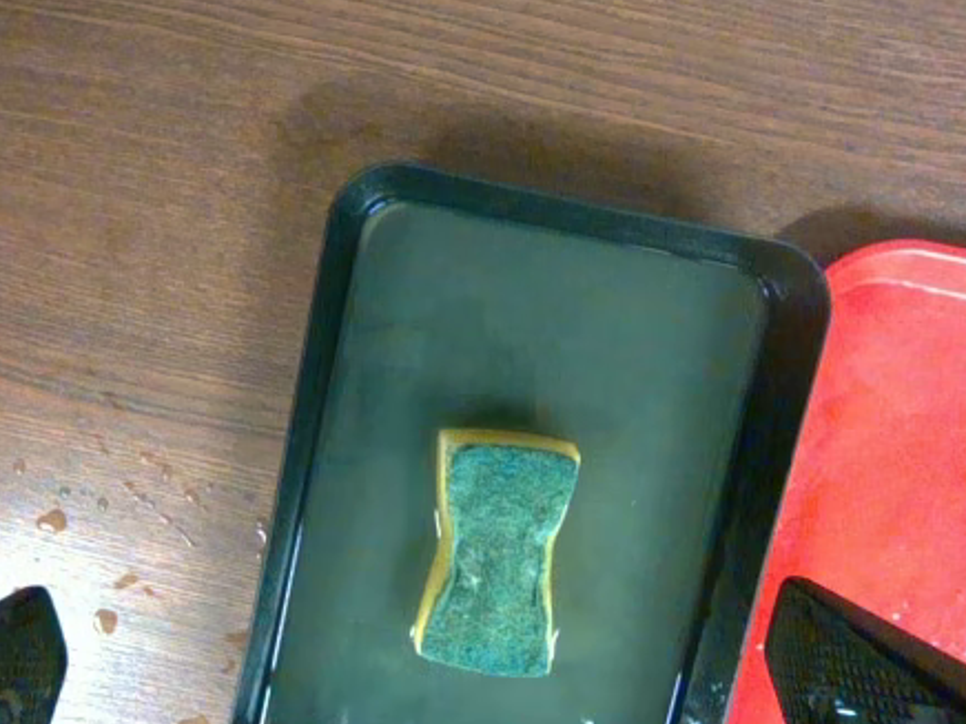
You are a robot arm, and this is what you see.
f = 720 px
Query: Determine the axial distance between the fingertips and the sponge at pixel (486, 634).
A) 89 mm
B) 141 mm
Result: B)
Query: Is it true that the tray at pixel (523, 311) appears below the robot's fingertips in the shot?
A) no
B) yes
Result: A)
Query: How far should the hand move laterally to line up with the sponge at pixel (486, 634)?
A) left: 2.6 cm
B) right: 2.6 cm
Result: B)
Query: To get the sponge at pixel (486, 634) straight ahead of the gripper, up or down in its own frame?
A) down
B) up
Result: A)
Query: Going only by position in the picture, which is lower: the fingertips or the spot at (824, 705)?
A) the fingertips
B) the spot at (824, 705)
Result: B)
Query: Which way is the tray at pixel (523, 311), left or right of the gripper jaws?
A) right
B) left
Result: A)
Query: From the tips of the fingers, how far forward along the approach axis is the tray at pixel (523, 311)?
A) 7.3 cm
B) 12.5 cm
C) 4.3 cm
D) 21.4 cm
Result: D)
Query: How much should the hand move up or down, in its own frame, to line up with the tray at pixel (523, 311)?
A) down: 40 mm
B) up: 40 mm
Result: A)
